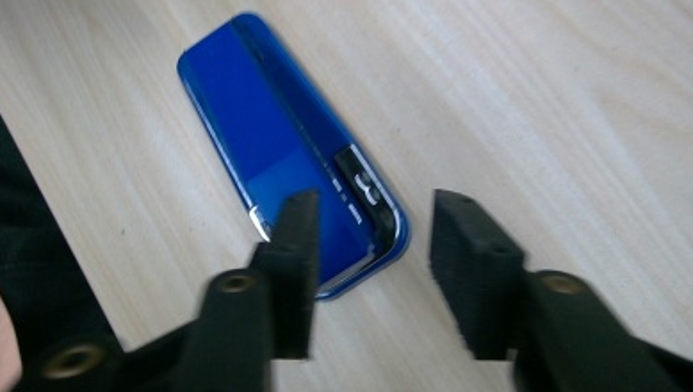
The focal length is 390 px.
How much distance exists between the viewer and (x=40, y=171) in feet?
0.644

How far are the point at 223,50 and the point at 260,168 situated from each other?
6.0 cm

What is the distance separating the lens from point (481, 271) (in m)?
0.074

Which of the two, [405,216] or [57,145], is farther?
[57,145]

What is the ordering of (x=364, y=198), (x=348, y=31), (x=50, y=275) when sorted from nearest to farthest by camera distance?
1. (x=364, y=198)
2. (x=348, y=31)
3. (x=50, y=275)

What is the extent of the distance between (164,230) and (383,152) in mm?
110

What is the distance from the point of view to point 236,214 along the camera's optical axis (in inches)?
7.10

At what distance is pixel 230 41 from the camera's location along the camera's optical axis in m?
0.179

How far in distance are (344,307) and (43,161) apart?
17.1 cm

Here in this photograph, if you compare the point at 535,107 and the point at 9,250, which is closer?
the point at 535,107

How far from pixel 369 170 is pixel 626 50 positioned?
123 mm

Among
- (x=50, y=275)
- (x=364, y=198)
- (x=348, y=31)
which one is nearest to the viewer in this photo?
(x=364, y=198)

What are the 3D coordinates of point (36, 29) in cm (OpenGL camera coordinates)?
(-16.9, 9.1, -20.8)

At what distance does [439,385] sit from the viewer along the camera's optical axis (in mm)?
160

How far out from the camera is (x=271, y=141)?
16.9 cm

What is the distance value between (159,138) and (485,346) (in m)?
0.175

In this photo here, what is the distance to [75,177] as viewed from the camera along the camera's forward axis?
0.194 meters

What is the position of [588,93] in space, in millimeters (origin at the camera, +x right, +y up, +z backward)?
(105, 44, -167)

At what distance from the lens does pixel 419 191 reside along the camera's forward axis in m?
0.171

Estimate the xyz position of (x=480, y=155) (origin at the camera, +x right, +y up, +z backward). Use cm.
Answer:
(5.8, 1.8, -17.0)

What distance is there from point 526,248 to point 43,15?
27.3cm

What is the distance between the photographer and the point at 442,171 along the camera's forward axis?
0.171 m

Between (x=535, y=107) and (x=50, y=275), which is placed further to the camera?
(x=50, y=275)
